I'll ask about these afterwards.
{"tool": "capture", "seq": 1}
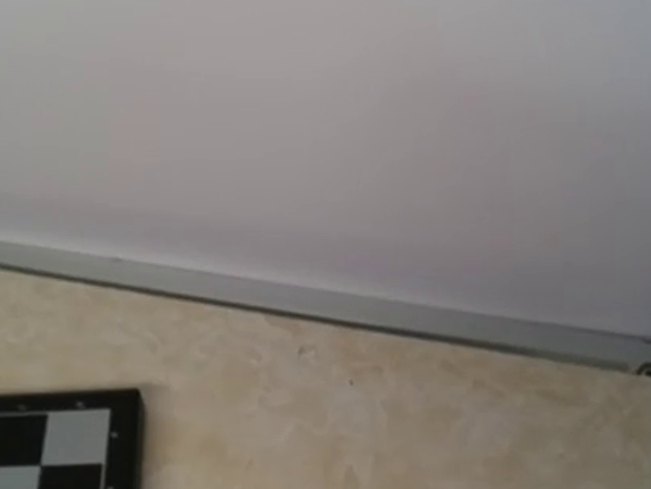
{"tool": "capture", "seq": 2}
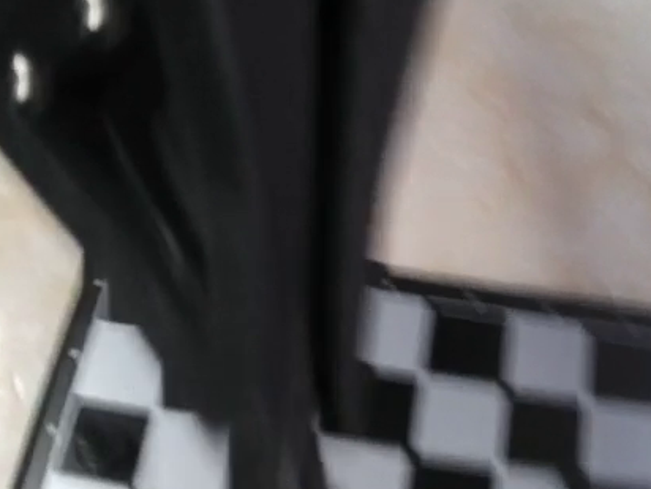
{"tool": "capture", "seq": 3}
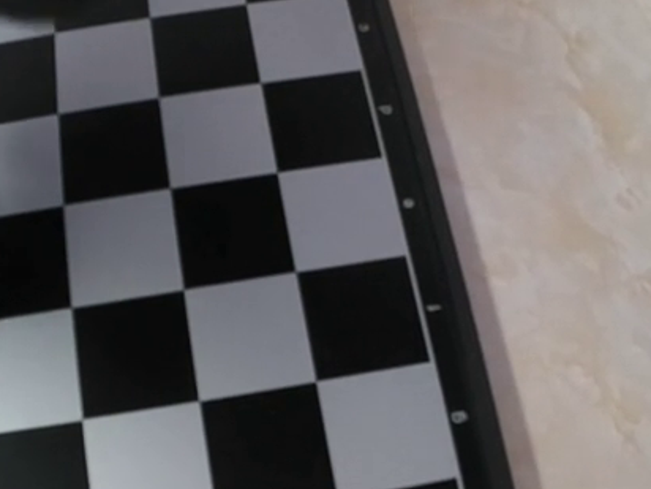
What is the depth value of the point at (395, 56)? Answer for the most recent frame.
0.253m
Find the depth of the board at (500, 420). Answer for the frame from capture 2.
0.293m
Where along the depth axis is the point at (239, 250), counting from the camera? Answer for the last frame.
0.226m
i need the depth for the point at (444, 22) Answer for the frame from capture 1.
0.373m
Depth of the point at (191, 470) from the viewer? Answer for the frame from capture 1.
0.393m
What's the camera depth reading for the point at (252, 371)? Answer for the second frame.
0.099m
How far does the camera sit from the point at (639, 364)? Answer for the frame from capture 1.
0.461m
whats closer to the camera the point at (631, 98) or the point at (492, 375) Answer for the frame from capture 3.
the point at (492, 375)
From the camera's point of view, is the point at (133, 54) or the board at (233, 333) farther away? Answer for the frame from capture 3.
the point at (133, 54)
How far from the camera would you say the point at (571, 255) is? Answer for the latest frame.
0.248m
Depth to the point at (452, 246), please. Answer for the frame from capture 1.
0.468m
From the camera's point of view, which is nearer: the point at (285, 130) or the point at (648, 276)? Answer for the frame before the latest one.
the point at (285, 130)
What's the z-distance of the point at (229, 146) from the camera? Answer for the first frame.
0.450m
